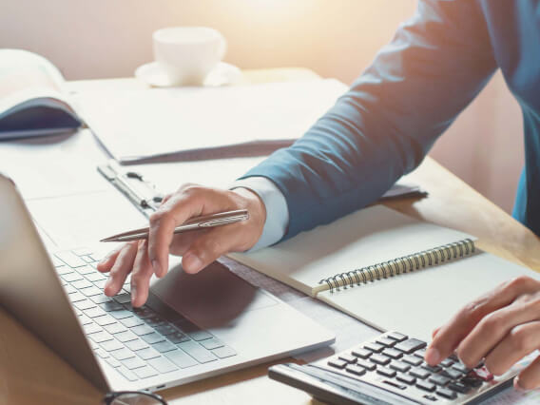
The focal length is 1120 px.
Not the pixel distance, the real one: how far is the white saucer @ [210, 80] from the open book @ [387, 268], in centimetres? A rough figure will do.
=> about 65 centimetres
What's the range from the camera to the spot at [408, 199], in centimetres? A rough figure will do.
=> about 115 centimetres
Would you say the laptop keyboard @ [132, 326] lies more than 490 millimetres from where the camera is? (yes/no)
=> yes
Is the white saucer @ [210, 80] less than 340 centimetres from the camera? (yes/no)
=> yes
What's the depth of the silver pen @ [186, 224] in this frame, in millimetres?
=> about 924 millimetres
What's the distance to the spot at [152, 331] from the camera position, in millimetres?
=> about 834 millimetres
